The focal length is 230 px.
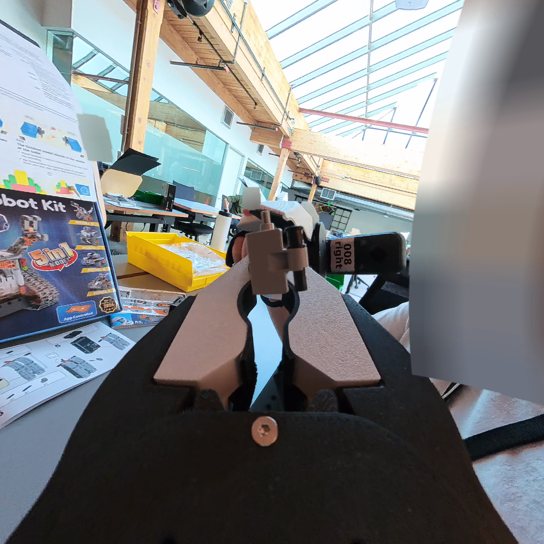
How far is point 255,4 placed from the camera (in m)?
3.78

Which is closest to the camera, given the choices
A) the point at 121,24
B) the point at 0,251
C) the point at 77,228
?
the point at 0,251

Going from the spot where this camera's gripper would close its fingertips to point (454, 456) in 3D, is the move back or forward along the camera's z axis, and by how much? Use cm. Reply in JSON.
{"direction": "back", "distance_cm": 10.4}

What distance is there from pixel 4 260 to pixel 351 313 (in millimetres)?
474

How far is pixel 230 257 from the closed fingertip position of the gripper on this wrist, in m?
0.12

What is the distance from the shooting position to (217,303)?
3.60 inches

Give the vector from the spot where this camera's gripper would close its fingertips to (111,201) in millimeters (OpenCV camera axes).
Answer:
(-1283, -552, 1670)

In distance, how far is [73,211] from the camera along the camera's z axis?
0.41 metres

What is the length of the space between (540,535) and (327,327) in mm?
180

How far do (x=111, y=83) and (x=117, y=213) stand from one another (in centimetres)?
319.6

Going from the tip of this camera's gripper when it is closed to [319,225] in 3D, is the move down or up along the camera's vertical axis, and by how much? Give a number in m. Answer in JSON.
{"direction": "up", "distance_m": 0.033}

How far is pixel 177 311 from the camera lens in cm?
8.8

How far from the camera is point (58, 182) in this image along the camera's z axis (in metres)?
0.48

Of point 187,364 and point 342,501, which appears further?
point 187,364

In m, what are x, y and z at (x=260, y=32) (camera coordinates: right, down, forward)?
(-0.210, -4.283, 4.086)

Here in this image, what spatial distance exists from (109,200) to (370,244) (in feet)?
7.07

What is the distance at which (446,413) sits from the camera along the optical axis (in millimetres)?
57

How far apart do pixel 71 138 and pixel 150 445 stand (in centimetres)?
70.0

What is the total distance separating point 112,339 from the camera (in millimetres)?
411

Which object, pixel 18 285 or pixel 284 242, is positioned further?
pixel 18 285

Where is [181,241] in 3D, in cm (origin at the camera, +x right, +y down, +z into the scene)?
(-35.8, -11.9, 90.0)

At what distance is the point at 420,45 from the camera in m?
4.74

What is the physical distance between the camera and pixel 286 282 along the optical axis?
3.65 inches

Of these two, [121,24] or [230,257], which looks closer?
[230,257]

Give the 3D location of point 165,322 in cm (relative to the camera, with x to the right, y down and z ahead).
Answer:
(-3.9, 1.8, 8.3)

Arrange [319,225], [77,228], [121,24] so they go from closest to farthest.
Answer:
1. [319,225]
2. [77,228]
3. [121,24]

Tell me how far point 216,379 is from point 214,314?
0.085 feet
